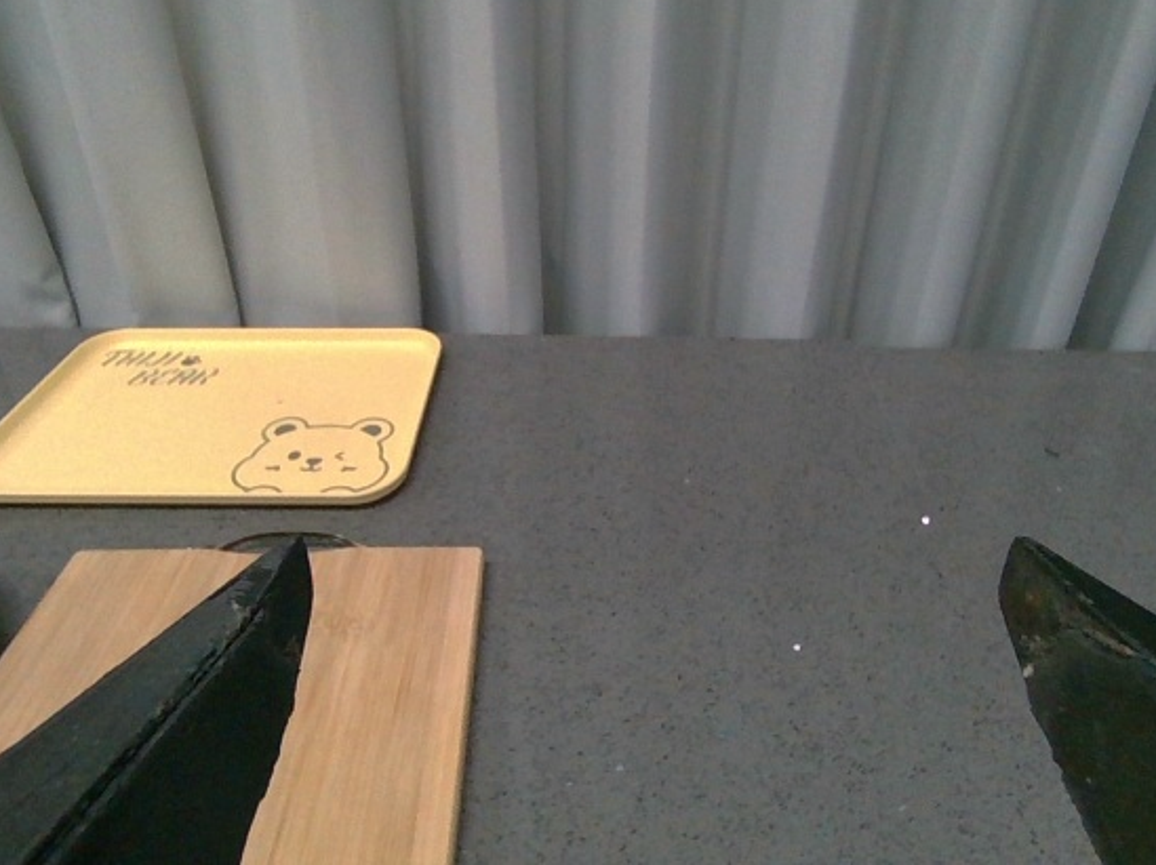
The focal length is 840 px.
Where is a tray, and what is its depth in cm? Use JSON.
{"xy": [150, 413], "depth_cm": 64.3}
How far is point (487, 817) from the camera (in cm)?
36.3
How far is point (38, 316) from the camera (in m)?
0.752
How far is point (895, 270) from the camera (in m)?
0.742
